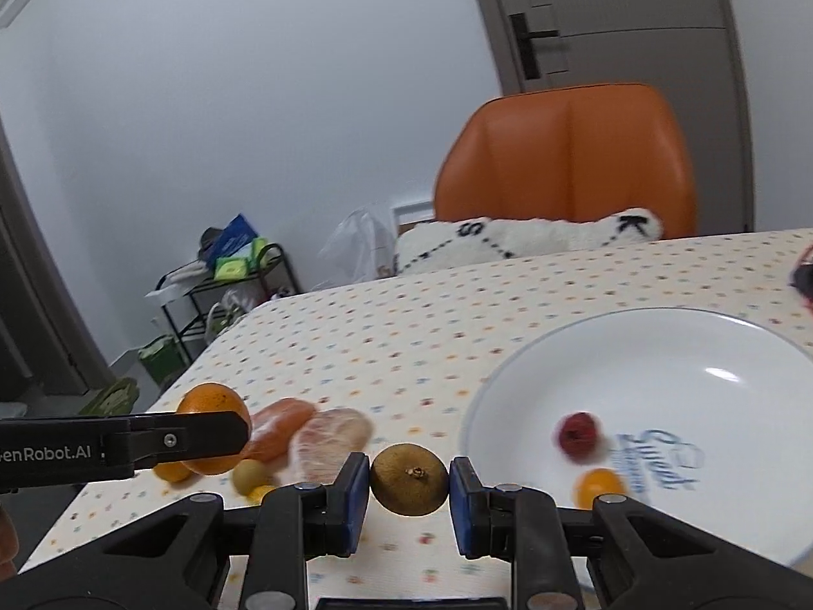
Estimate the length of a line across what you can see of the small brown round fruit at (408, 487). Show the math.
Real size ≈ 2.1 cm
Endpoints: (405, 516), (413, 444)
Apparent size = √((413 - 405)² + (516 - 444)²) = 72 px
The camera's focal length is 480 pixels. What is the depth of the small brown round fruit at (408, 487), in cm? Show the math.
Distance = focal length · real size / apparent size = 480 · 2.1 / 72 = 14.0 cm
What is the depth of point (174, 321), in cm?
213.9
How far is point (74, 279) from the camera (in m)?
2.252
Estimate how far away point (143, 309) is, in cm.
237.7
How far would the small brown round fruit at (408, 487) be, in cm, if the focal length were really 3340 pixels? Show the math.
Distance = focal length · real size / apparent size = 3340 · 2.1 / 72 = 97.4 cm
